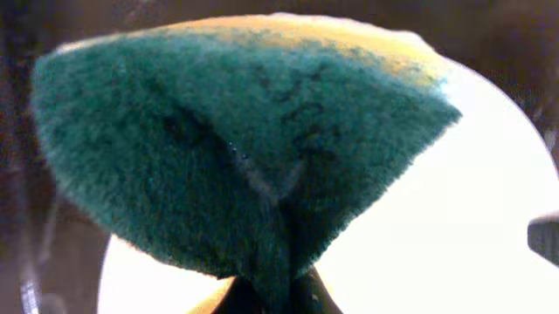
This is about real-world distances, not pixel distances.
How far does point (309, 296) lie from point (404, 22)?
0.115m

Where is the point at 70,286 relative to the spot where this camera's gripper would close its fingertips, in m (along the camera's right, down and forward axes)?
(-0.078, 0.015, 0.011)

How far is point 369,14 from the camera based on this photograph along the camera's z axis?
0.380 ft

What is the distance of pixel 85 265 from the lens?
0.349ft

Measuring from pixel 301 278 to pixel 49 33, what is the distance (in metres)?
0.114

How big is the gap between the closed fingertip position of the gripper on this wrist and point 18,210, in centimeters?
9.3

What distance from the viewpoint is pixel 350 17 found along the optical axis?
115 millimetres

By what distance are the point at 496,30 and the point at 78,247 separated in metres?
0.198

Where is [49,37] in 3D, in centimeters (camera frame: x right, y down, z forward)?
(-7.9, -4.1, 9.6)

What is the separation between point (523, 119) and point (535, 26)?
0.043 metres

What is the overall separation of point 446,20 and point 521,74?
4.7 centimetres

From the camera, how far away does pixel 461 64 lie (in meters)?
0.126

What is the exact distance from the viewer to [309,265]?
0.075m

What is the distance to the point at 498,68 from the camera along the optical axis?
130 mm

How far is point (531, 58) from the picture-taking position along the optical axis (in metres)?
0.132

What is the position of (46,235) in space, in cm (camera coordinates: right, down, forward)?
(-8.5, 2.8, 10.3)

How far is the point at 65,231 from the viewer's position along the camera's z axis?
0.340 feet

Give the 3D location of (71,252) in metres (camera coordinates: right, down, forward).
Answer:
(-0.078, 0.035, 0.105)

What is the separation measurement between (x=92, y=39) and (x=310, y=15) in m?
0.081

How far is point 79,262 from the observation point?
10.6 cm
